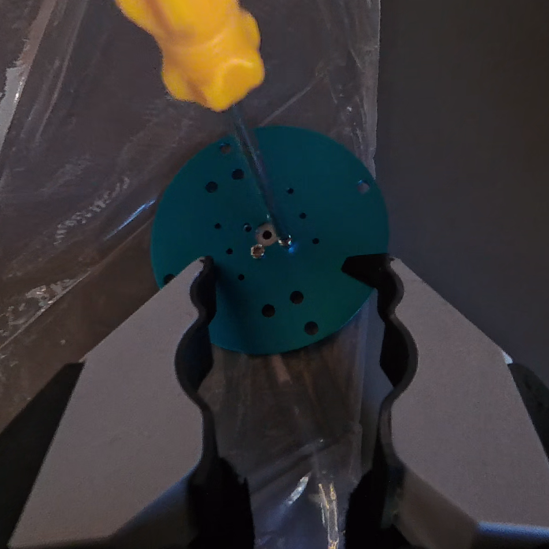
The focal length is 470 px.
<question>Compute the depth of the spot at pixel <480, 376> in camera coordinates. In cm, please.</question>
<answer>8.6 centimetres from the camera.</answer>
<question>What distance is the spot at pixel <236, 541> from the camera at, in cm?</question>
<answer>I'd say 13.0 centimetres.</answer>
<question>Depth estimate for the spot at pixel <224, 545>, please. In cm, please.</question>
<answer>Maybe 13.0 centimetres.</answer>
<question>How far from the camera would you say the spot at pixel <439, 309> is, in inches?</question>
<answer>The spot at pixel <439, 309> sits about 4.2 inches away.</answer>
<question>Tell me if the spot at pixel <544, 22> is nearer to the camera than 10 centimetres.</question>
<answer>nope</answer>
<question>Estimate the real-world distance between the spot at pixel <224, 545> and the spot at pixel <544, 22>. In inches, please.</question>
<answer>Best guess: 8.8 inches.</answer>
